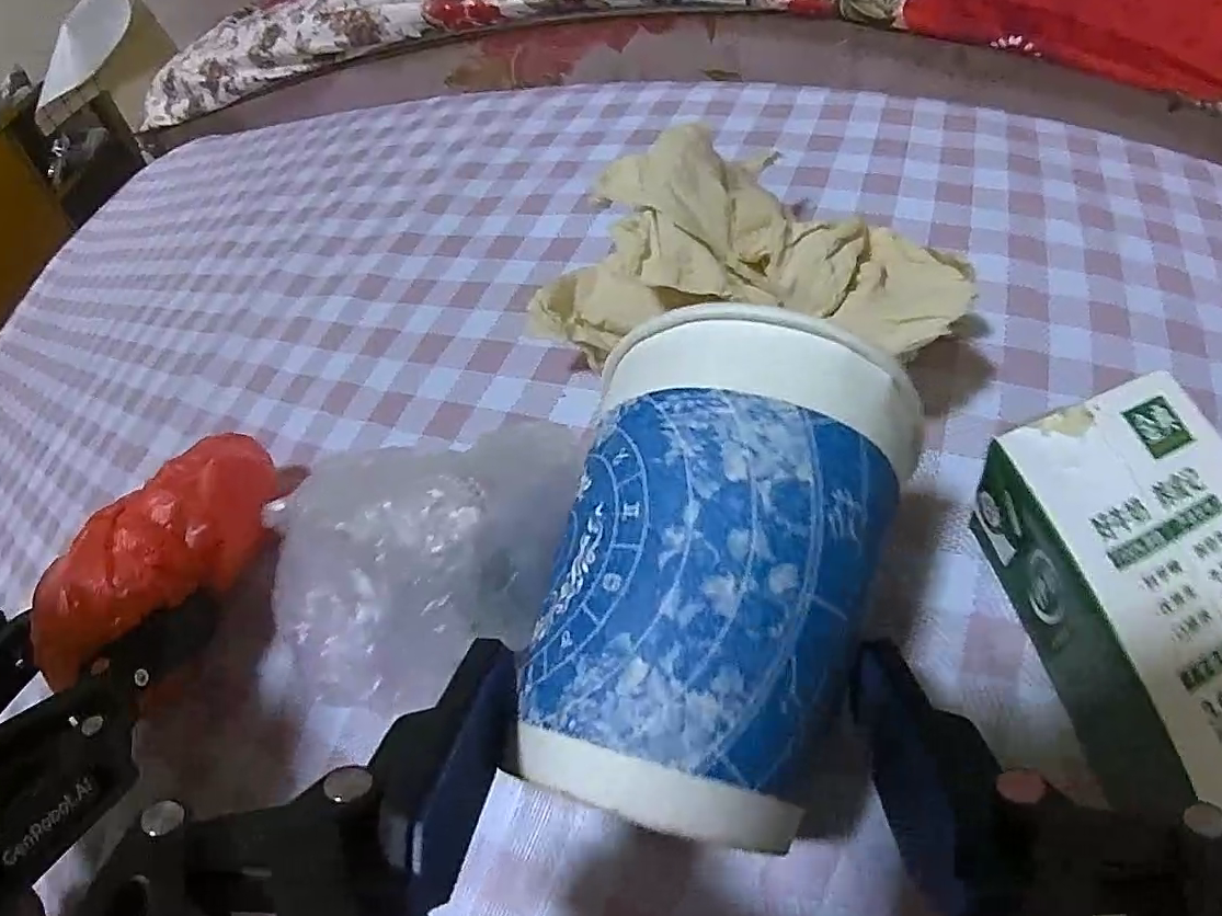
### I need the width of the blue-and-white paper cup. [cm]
Somewhere near 5.1 cm.

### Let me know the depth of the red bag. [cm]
Somewhere near 15.6 cm.

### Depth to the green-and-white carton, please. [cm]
Close to 9.6 cm.

